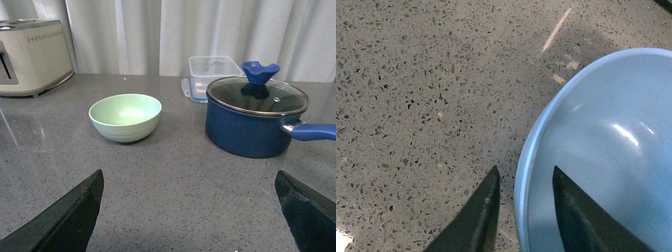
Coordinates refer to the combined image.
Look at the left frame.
from the fingertips, is the dark navy pot near column 254, row 119 under 150 millimetres away
[1] No [2] Yes
1

How far forward, along the gripper's axis, is the green bowl near column 124, row 116 from the tips of the jaws?
[1] 953 millimetres [2] 321 millimetres [3] 462 millimetres [4] 664 millimetres
2

sideways offset the green bowl near column 124, row 116 vs gripper
[1] right: 102 millimetres [2] left: 102 millimetres
2

